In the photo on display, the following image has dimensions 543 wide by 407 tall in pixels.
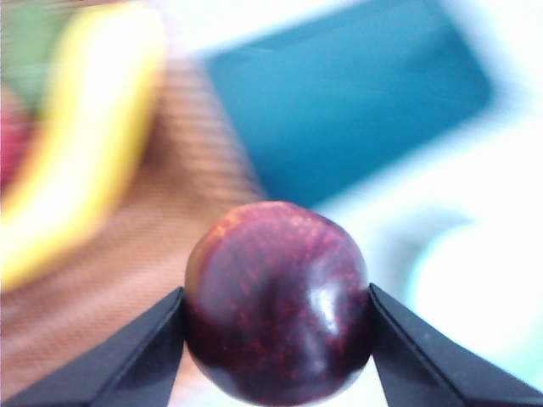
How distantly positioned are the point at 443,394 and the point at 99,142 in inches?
8.51

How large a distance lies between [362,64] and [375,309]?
26.6cm

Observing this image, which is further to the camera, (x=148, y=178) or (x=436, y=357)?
(x=148, y=178)

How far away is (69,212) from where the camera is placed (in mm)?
223

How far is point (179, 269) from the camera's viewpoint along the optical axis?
0.872 feet

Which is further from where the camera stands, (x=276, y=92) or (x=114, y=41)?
(x=276, y=92)

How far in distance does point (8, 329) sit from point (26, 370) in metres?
0.028

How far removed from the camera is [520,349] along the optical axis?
30.3 centimetres

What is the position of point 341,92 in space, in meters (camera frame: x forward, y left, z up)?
(0.318, -0.052, 0.092)

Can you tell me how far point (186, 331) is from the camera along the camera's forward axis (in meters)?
0.109

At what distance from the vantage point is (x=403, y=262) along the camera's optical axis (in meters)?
0.302

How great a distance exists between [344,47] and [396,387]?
291mm

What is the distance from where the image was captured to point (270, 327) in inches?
3.75

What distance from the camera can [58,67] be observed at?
0.760 ft

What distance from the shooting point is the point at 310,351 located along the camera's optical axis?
95 mm

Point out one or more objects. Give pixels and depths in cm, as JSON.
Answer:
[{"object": "plum", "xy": [277, 301], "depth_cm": 9.6}]

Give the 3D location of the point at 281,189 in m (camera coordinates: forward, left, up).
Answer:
(0.296, -0.003, 0.011)

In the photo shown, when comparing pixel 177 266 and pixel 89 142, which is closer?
pixel 89 142
